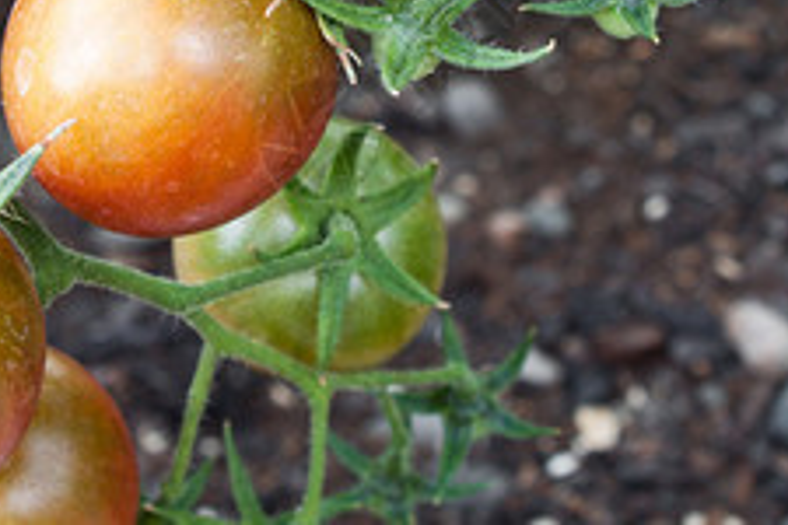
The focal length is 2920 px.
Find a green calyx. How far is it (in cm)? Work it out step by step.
Location: (355, 218)
Endpoints: (330, 358), (358, 124)
Span in pixels = √((358 - 330)² + (358 - 124)²) = 236 px
True span ≈ 2.5 cm
Distance from the camera = focal length × true span / span in pixels = 2920 × 2.5 / 236 = 30.9 cm
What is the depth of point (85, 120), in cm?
26.9
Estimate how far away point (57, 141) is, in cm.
27.1
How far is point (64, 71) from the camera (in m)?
0.270
